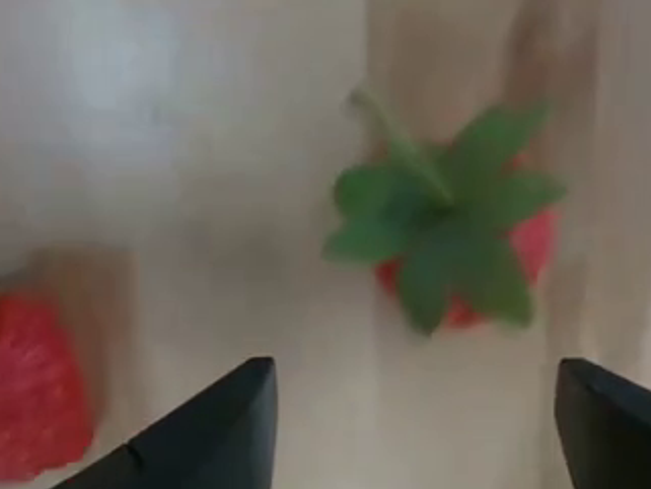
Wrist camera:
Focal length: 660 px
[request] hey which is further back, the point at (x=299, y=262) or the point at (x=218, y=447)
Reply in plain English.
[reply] Comparing the point at (x=218, y=447) and the point at (x=299, y=262), the more distant object is the point at (x=299, y=262).
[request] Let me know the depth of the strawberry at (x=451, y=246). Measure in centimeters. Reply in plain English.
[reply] The z-distance from the camera to the strawberry at (x=451, y=246) is 12.6 cm.
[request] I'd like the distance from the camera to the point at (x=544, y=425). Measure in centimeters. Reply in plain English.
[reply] The point at (x=544, y=425) has a depth from the camera of 13.9 cm.
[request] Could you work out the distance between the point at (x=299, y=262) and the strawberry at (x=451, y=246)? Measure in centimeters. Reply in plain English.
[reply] The distance of the point at (x=299, y=262) from the strawberry at (x=451, y=246) is about 2.9 cm.
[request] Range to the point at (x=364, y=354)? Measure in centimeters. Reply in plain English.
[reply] The estimated depth of the point at (x=364, y=354) from the camera is 13.2 cm.
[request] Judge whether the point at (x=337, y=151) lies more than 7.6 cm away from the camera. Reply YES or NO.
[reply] YES.
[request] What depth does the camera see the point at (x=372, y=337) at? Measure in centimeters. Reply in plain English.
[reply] Seen from the camera, the point at (x=372, y=337) lies at a depth of 13.1 cm.
